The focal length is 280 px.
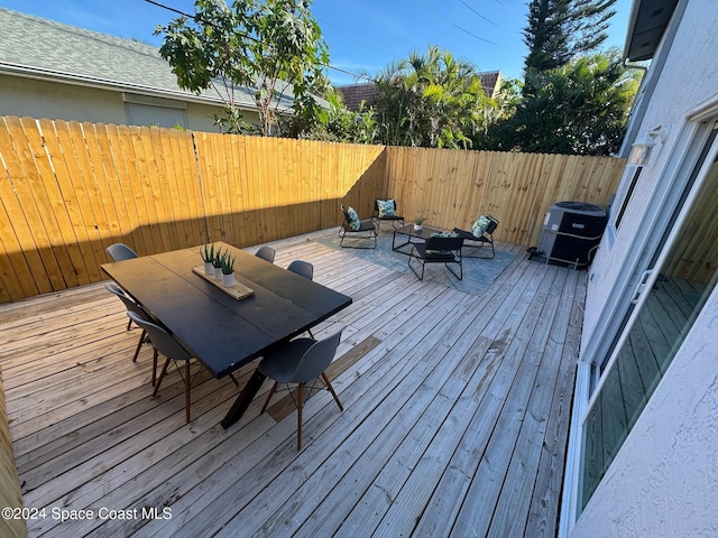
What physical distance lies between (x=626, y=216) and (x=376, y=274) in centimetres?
295

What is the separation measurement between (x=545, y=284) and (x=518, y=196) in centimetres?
247

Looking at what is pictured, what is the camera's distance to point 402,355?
2.70m

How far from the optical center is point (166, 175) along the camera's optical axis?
386 centimetres

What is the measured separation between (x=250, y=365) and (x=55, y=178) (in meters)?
2.95

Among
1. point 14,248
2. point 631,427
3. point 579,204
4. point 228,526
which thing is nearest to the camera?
point 631,427

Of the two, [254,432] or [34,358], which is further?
[34,358]

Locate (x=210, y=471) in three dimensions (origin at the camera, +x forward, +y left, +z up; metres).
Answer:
(1.66, 0.87, -1.19)

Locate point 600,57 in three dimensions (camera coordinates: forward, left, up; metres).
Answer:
(8.59, -7.36, 6.44)

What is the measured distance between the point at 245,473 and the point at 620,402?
2.14 metres

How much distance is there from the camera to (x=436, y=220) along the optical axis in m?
7.26

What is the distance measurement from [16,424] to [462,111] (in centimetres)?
1094

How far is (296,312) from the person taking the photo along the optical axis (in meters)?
2.00

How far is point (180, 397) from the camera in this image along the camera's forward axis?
212 cm

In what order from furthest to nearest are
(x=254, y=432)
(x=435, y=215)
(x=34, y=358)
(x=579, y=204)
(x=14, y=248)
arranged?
1. (x=435, y=215)
2. (x=579, y=204)
3. (x=14, y=248)
4. (x=34, y=358)
5. (x=254, y=432)

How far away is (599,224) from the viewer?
4.56 m

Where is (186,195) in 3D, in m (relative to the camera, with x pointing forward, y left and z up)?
(4.13, 2.52, 1.07)

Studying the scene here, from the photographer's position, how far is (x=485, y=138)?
10.9 metres

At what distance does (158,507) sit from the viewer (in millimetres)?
1483

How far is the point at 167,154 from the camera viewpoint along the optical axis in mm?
3807

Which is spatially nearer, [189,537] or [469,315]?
[189,537]

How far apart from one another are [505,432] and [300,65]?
23.4 feet

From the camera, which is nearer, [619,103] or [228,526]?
[228,526]
